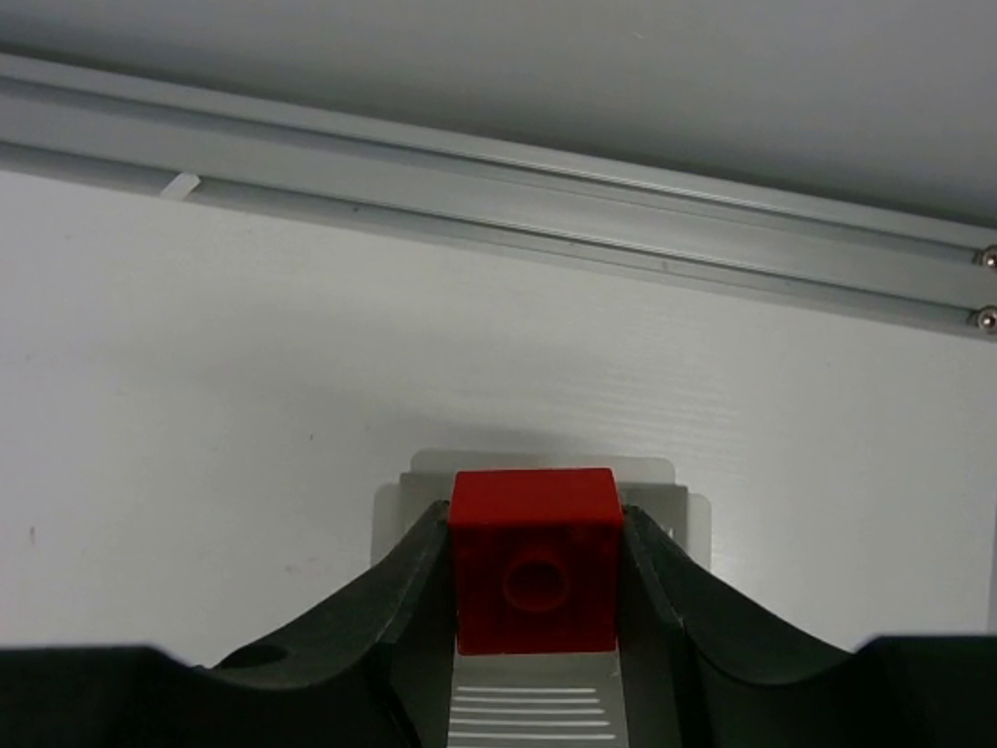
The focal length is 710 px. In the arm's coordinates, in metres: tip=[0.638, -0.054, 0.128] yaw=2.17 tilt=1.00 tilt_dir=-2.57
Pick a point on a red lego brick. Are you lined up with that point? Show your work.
Red lego brick: at (535, 559)
Where the gripper would land if lowered straight down: (538, 516)
Offset right in the picture: about -0.001 m
Offset up in the picture: about -0.007 m
Picture right, in the arm's axes = (cos(yaw), sin(yaw)) = (cos(2.17), sin(2.17)) = (-0.564, 0.826)
Picture up, in the arm's axes = (-sin(yaw), cos(yaw)) = (-0.826, -0.564)
Move = offset right * picture right + offset up * picture up = -0.001 * (-0.564, 0.826) + (-0.007) * (-0.826, -0.564) = (0.006, 0.003) m
Goal = tip + move = (0.638, -0.054) + (0.006, 0.003) = (0.644, -0.051) m
Length of the move = sqrt(0.006^2 + 0.003^2) = 0.007 m
Lined up (within 0.02 m)? 0.007 < 0.02, so yes
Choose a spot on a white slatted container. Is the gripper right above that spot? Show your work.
White slatted container: at (542, 747)
Where the gripper would land if lowered straight down: (538, 516)
Offset right in the picture: about 0.003 m
Offset up in the picture: about -0.060 m
Picture right, in the arm's axes = (cos(yaw), sin(yaw)) = (cos(2.17), sin(2.17)) = (-0.564, 0.826)
Picture up, in the arm's axes = (-sin(yaw), cos(yaw)) = (-0.826, -0.564)
Move = offset right * picture right + offset up * picture up = 0.003 * (-0.564, 0.826) + (-0.060) * (-0.826, -0.564) = (0.048, 0.036) m
Goal = tip + move = (0.638, -0.054) + (0.048, 0.036) = (0.686, -0.018) m
Length of the move = sqrt(0.048^2 + 0.036^2) = 0.060 m
Lined up (within 0.02 m)? 0.060 >= 0.02, so no
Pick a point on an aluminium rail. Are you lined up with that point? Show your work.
Aluminium rail: at (503, 179)
Where the gripper would land if lowered straight down: (538, 516)
Offset right in the picture: about -0.010 m
Offset up in the picture: about 0.144 m
Picture right, in the arm's axes = (cos(yaw), sin(yaw)) = (cos(2.17), sin(2.17)) = (-0.564, 0.826)
Picture up, in the arm's axes = (-sin(yaw), cos(yaw)) = (-0.826, -0.564)
Move = offset right * picture right + offset up * picture up = -0.010 * (-0.564, 0.826) + 0.144 * (-0.826, -0.564) = (-0.113, -0.089) m
Goal = tip + move = (0.638, -0.054) + (-0.113, -0.089) = (0.525, -0.143) m
Length of the move = sqrt((-0.113)^2 + (-0.089)^2) = 0.144 m
Lined up (within 0.02 m)? 0.144 >= 0.02, so no
